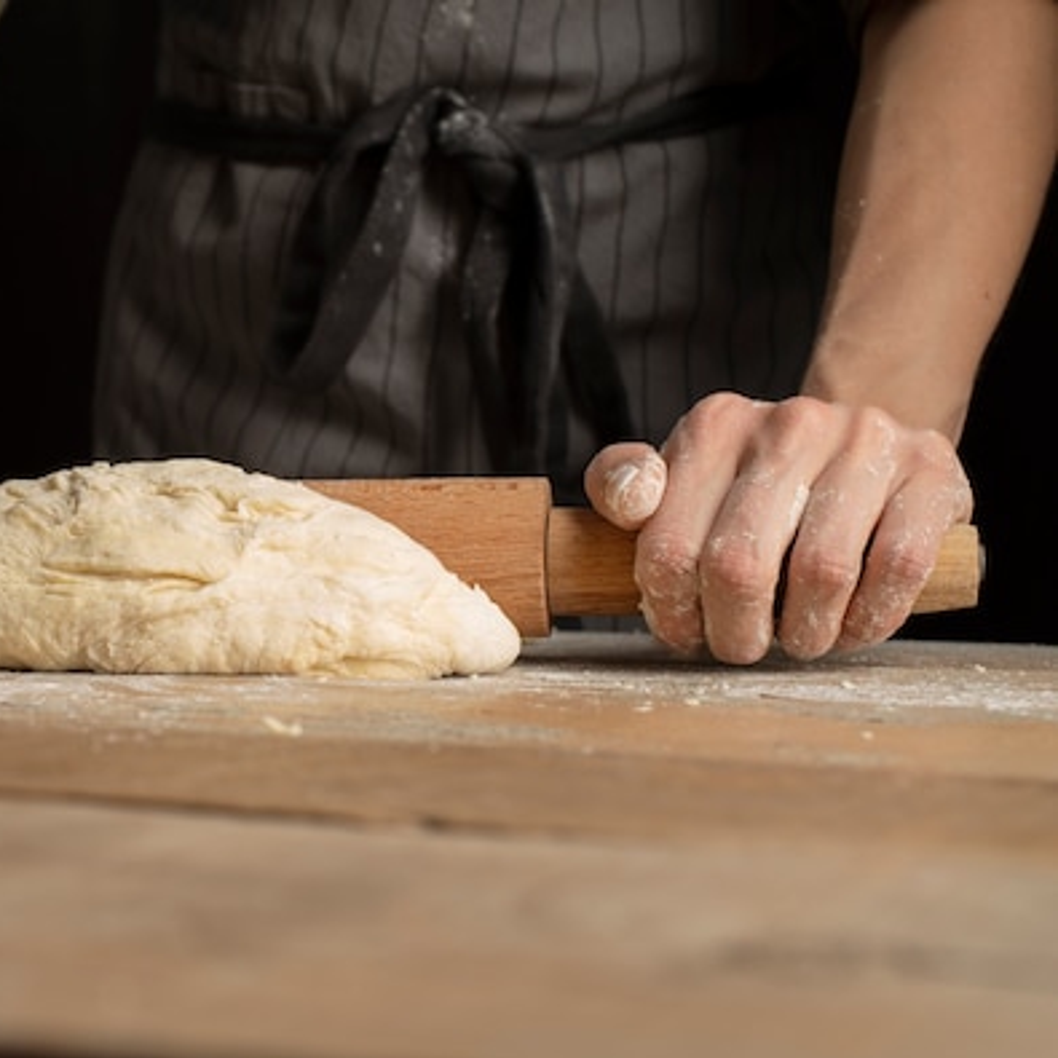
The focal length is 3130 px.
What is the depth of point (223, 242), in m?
1.135
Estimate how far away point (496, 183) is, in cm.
106.8
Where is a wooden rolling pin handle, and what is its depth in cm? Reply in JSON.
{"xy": [617, 595], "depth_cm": 89.7}
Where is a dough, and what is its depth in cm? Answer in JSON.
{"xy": [162, 582], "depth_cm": 88.3}
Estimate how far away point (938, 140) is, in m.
0.981
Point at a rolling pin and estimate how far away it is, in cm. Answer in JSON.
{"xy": [432, 510], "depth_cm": 91.5}
